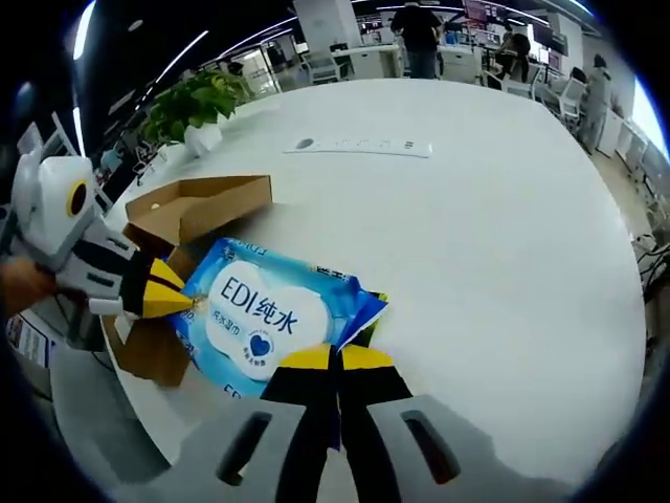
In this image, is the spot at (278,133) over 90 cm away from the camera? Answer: No.
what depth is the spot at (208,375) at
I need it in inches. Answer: Looks like 4.9 in.
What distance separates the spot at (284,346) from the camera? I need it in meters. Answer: Close to 0.124 m.
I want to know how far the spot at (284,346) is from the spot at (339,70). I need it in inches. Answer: Just about 131.1 in.
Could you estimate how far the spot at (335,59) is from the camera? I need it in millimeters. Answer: I'd say 2209 mm.
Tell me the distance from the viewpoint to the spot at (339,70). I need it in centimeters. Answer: That's 232.1 cm.
